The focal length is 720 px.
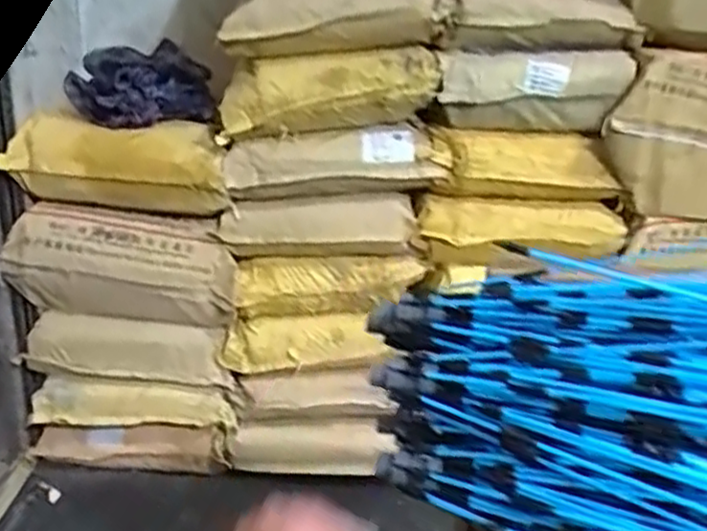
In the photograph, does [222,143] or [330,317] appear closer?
[222,143]

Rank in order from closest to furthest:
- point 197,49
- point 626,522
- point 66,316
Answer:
point 626,522
point 66,316
point 197,49

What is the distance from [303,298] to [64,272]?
46.3cm

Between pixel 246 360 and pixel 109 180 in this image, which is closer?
pixel 109 180

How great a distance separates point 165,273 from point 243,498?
510mm

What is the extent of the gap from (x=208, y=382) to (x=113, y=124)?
55.3 cm

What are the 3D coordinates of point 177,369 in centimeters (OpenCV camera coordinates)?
(-36.4, 21.6, 148.6)

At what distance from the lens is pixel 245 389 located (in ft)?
4.926

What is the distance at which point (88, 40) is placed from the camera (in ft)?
5.334

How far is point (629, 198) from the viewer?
4.535ft

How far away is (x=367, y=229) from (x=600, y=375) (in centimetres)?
108.4

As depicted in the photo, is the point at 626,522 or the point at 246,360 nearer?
the point at 626,522

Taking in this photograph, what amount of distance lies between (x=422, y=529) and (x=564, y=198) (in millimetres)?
722

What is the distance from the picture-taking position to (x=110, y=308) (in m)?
1.425

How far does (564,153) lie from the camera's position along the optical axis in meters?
1.347

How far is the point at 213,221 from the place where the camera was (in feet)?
4.597

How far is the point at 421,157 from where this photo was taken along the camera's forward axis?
1361 millimetres

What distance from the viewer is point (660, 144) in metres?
1.380

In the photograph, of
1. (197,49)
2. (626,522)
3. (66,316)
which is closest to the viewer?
(626,522)

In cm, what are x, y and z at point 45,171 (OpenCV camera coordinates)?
(-55.7, -17.1, 129.5)

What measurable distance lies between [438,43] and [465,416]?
3.519ft

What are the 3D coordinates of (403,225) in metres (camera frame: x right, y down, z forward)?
(0.101, -0.080, 1.437)

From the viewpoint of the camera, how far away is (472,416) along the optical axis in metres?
0.371
